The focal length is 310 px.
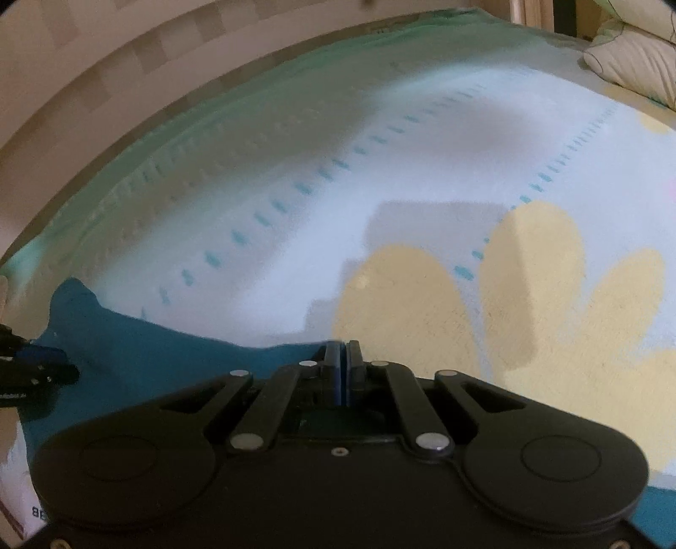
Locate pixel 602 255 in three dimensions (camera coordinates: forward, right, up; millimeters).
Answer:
(145, 163, 18)

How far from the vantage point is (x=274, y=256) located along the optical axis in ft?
0.660

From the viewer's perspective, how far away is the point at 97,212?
1.062 feet

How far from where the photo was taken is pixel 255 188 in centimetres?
25.7

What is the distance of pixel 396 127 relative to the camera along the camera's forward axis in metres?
0.273

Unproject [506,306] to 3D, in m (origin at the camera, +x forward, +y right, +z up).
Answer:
(0.145, 0.084, -0.011)

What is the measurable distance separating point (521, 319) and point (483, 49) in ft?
1.928

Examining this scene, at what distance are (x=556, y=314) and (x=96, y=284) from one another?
1.194ft

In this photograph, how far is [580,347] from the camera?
0.396 feet

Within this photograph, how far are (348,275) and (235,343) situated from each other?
74 millimetres

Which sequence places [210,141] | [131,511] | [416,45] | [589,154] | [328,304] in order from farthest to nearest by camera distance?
1. [416,45]
2. [210,141]
3. [589,154]
4. [328,304]
5. [131,511]

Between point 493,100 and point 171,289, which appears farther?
point 493,100

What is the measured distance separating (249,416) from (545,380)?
0.417ft

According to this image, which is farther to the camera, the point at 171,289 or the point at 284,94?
the point at 284,94

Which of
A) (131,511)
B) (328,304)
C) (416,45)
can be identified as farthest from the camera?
(416,45)

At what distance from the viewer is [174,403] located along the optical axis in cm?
6.9

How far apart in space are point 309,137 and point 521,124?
217mm

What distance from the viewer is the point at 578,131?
226 mm

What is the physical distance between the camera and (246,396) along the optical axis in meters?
0.083

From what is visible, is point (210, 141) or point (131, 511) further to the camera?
point (210, 141)

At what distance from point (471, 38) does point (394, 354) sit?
73.7cm

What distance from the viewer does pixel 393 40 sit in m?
0.524

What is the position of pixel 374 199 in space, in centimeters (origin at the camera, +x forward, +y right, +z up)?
(21.5, 2.4, 5.9)
